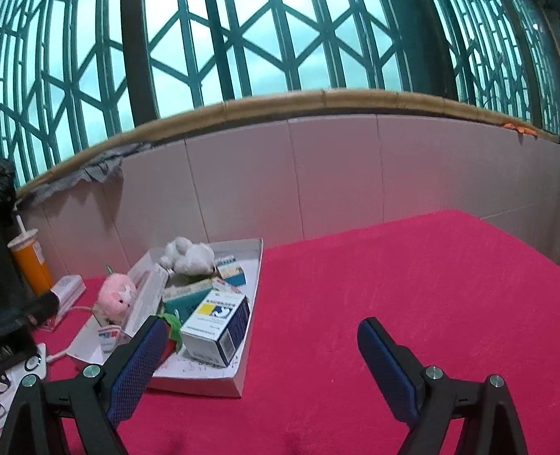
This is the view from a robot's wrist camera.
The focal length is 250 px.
The distance from the camera to point 183,290 is 32.2 cm.
The z-distance from the camera to point 60,142 is 54.8 cm.
The range from the camera to point 233,339 is 27.1 cm.
Between point 135,235 and point 270,351, the object deeper in the scene is point 135,235.
Between point 428,345 and point 63,303, the greater distance from the camera belongs to point 63,303.
